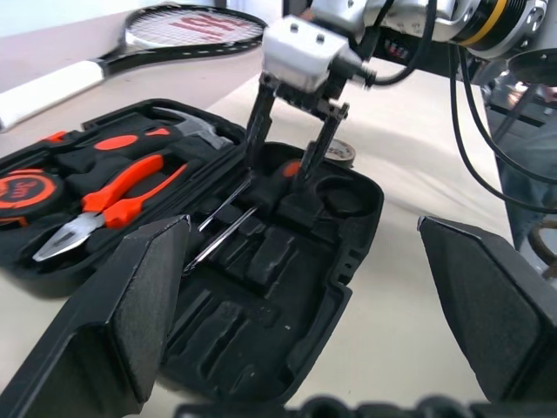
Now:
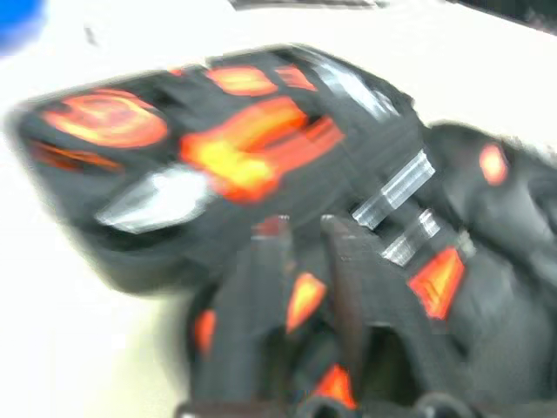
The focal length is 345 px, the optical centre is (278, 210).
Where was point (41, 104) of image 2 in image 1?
out of view
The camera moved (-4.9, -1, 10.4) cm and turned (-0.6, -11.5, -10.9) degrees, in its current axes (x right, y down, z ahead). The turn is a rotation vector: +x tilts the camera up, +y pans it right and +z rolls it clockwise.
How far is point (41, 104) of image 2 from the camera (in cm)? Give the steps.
In image 1: out of view, so can't triangulate
Depth ≈ 18.8 cm
